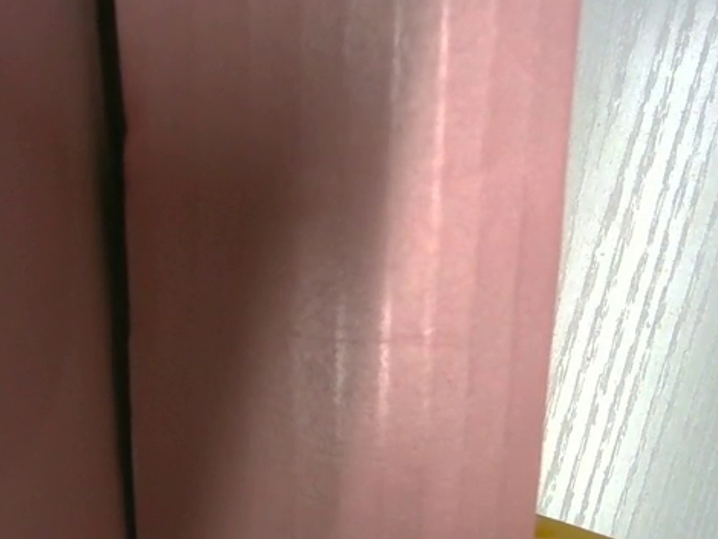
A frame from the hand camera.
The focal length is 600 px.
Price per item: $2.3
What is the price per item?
$2.3 per item
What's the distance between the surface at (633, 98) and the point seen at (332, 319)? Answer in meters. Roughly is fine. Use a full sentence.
As the crow flies, the surface at (633, 98) to the point seen at (332, 319) is 0.13 m.
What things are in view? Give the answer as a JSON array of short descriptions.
["pink ridged surface", "dark gap or strip", "pale surface with grey streaks", "small yellow edge"]
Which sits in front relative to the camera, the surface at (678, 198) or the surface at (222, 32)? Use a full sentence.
Out of the surface at (678, 198) and the surface at (222, 32), closest to the camera is the surface at (222, 32).
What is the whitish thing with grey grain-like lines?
It looks like a flat surface with a wood-grain pattern.
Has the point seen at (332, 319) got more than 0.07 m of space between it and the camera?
no
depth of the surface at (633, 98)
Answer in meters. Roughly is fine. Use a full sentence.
From the viewpoint of this photo, the surface at (633, 98) is 0.15 m away.
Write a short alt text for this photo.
A close-up of a shaded, ridged surface beside a pale, streaky one.
